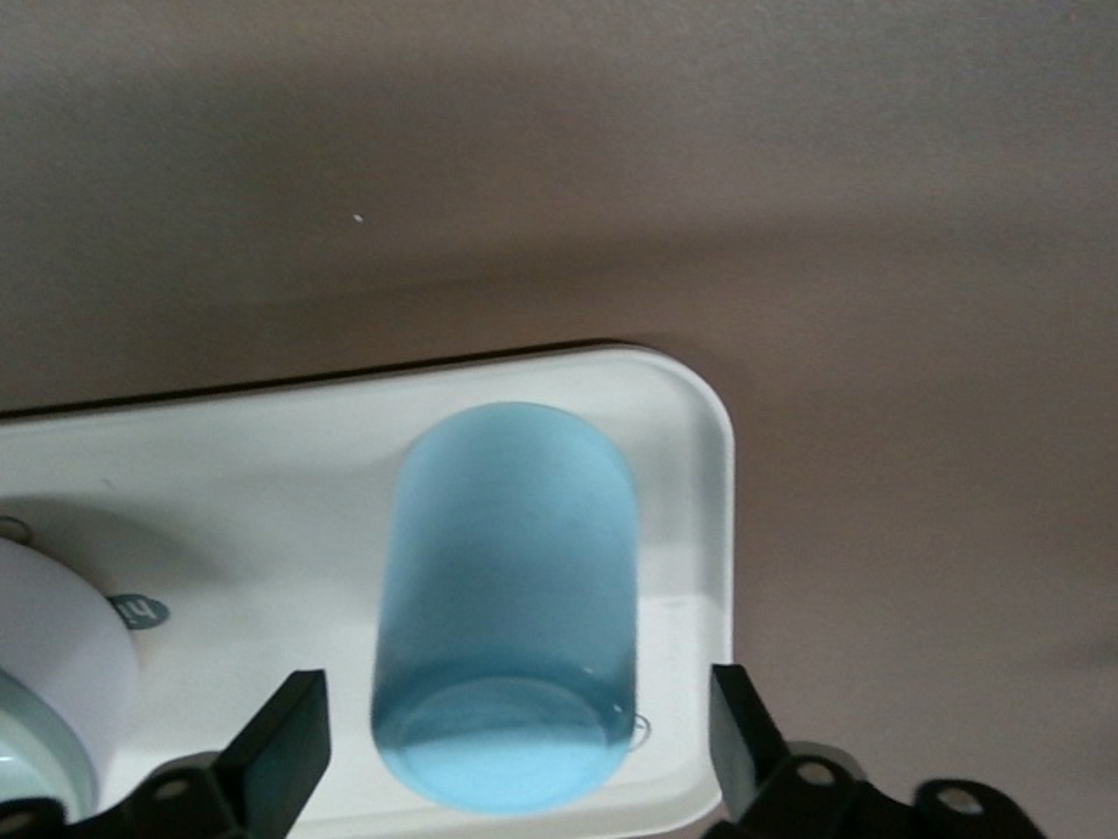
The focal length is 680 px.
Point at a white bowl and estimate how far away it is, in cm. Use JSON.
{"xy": [55, 673], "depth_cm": 18.4}
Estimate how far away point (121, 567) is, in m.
0.22
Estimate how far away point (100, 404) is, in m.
0.19
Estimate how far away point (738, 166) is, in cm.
16.8
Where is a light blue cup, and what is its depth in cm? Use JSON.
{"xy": [507, 593], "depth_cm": 13.8}
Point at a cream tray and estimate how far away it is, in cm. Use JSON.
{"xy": [264, 490], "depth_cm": 20.5}
